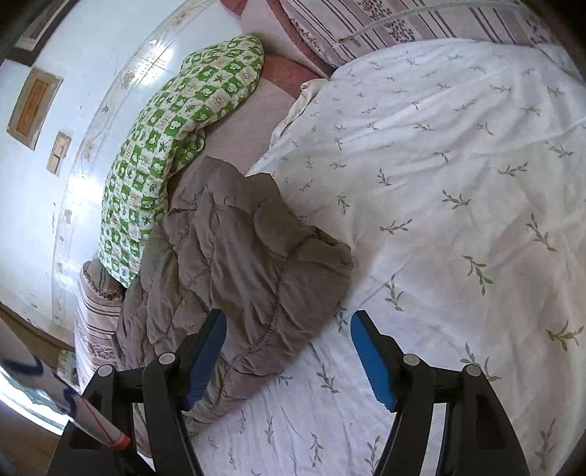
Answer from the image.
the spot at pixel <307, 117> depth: 40.3 centimetres.
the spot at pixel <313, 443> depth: 11.4 centimetres.
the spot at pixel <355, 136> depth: 25.1 centimetres.
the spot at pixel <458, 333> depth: 8.9 centimetres.
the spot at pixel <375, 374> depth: 7.4 centimetres.
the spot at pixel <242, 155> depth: 50.6 centimetres.
